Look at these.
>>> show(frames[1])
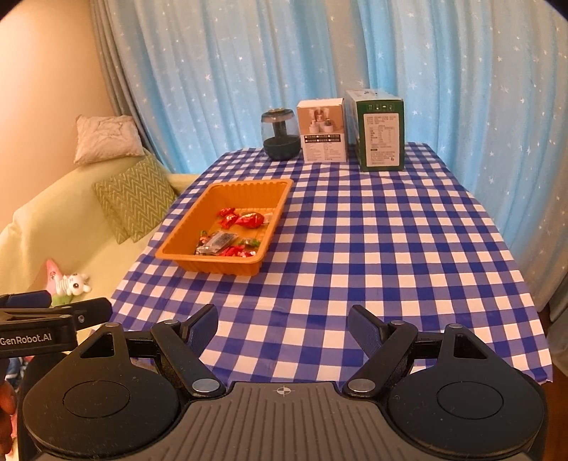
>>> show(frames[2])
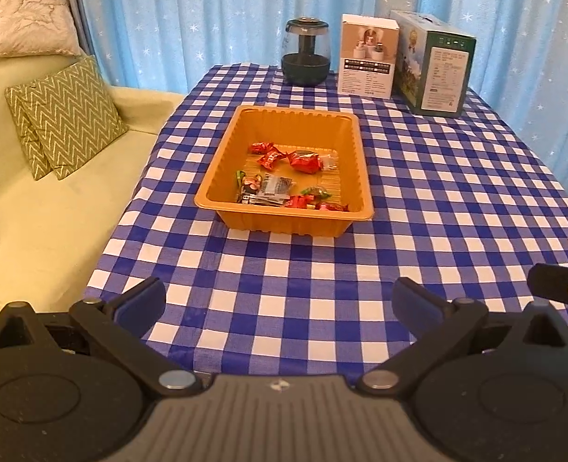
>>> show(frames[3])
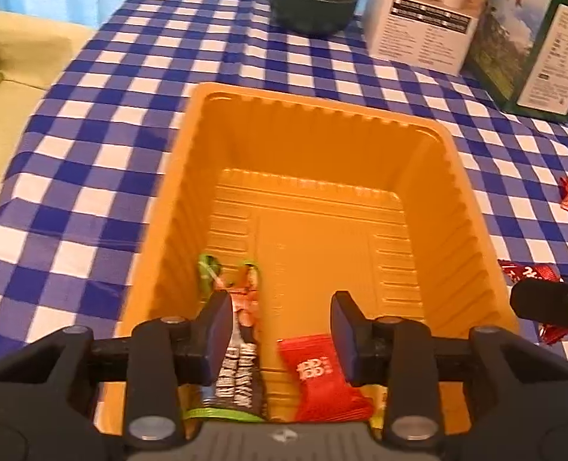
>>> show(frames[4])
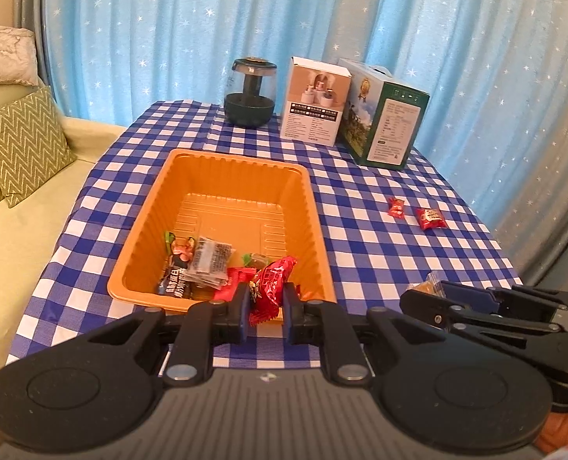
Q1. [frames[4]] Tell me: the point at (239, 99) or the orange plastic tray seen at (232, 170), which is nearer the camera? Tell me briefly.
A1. It's the orange plastic tray seen at (232, 170).

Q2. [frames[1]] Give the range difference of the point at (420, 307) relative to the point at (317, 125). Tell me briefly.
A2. Roughly -36.6cm.

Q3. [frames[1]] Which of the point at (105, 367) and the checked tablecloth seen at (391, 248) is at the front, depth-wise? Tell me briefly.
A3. The point at (105, 367), by the look of it.

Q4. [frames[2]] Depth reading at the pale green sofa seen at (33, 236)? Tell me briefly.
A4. About 85.9cm.

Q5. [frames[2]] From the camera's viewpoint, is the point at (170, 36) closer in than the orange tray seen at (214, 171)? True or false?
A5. false

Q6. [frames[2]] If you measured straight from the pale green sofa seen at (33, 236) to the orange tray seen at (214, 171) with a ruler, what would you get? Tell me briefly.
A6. About 79.4cm apart.

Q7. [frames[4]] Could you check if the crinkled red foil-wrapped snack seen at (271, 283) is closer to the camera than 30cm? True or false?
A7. true

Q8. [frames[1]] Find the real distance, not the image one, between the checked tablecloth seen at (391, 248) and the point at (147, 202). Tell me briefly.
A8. It's about 126.4cm.

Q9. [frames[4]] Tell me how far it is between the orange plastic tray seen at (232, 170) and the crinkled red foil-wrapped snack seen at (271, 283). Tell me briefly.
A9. About 31.4cm apart.

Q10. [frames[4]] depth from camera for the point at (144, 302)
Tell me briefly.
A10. Close to 22.7cm.

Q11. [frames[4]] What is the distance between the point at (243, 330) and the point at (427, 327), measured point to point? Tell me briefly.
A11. Looks like 6.1cm.

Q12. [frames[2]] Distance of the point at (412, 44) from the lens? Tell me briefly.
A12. Approximately 66.4cm.

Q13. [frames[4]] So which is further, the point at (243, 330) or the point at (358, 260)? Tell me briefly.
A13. The point at (358, 260) lies farther out.

